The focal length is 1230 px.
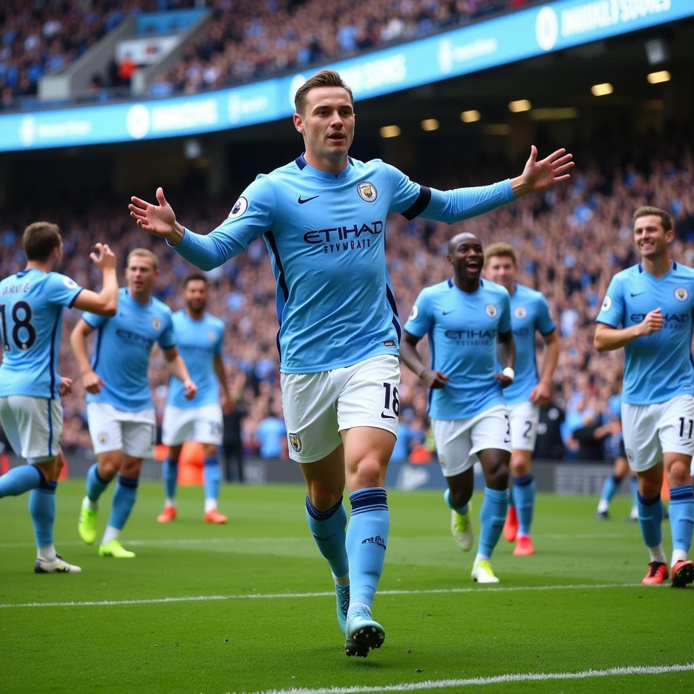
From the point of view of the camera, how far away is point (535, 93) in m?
30.1

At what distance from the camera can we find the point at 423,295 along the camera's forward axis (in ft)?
32.2

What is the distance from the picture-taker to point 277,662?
18.4 feet

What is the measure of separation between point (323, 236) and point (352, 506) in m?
1.28

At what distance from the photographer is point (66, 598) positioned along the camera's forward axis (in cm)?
795

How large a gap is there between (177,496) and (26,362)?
13.7 m

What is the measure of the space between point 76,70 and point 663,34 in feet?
73.4

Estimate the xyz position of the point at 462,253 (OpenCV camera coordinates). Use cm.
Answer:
(90, -73, 966)

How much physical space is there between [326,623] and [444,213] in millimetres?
2390

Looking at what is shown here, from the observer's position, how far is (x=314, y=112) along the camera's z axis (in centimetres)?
591

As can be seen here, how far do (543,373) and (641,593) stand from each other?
3486mm

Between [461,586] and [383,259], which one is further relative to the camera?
[461,586]

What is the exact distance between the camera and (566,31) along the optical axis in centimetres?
2314

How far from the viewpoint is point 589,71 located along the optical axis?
89.7ft

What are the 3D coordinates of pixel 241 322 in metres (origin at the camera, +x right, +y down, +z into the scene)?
(-2.80, -0.64, 32.78)

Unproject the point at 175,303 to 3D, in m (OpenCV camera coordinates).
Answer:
(-4.87, -1.22, 35.00)

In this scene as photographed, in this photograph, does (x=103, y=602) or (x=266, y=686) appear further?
(x=103, y=602)

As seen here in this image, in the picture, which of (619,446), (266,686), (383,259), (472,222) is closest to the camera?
(266,686)

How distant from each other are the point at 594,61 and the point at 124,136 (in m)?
15.4

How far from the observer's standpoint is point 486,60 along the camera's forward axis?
2538cm

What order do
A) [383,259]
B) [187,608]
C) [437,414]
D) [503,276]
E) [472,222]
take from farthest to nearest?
[472,222] > [503,276] > [437,414] > [187,608] > [383,259]

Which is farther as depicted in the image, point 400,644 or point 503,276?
point 503,276

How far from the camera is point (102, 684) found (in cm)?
512
